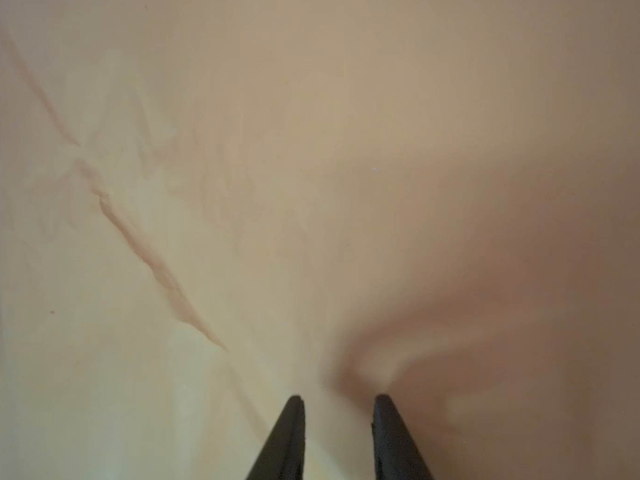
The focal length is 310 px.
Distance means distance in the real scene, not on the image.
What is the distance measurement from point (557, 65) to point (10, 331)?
12.89 inches

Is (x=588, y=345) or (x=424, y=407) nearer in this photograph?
(x=588, y=345)

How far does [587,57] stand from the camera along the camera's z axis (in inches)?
3.05

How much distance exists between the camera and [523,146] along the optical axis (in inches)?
3.30

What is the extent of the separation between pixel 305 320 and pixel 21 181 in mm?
233

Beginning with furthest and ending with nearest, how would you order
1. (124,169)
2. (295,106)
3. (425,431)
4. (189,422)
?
(124,169)
(189,422)
(295,106)
(425,431)

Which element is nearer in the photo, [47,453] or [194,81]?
[194,81]

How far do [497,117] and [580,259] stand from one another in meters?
0.042

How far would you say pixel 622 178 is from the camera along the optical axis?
73 mm

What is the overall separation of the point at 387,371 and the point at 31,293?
236 millimetres

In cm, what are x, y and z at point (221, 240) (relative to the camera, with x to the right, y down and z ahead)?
(-4.1, 0.0, 13.5)

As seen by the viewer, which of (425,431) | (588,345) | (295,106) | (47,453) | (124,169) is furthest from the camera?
(47,453)

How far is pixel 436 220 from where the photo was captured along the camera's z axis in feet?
0.309

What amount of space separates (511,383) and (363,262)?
0.053 m

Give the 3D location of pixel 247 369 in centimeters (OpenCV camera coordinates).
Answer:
(-2.9, 4.9, 12.8)

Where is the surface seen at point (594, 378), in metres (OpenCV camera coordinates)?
(0.069, 0.032, 0.074)

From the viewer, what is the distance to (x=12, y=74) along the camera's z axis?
0.234 m

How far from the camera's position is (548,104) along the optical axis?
0.267 ft

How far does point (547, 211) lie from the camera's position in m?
0.080

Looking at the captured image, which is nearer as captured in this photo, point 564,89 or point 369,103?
point 564,89

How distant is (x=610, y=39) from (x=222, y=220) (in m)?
0.136

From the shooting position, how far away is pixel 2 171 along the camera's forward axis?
238 millimetres

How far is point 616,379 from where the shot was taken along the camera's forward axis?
0.072 meters
